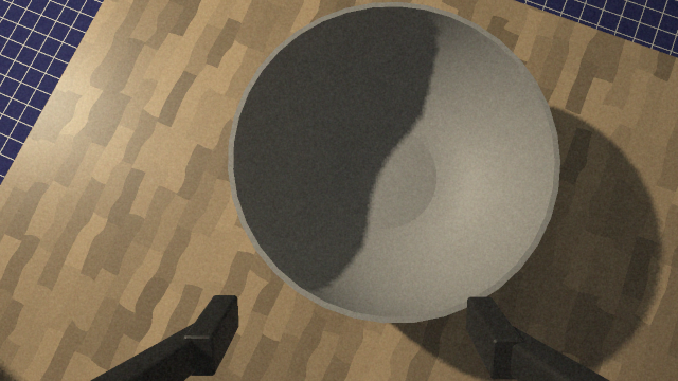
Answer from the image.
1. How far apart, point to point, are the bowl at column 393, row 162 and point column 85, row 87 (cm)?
23.4 centimetres
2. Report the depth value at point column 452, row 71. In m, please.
0.280 metres
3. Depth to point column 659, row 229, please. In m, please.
0.291 metres
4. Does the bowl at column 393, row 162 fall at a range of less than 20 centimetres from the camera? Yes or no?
No
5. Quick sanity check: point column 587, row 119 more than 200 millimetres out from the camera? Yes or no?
Yes
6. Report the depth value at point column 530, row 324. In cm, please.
28.3 centimetres
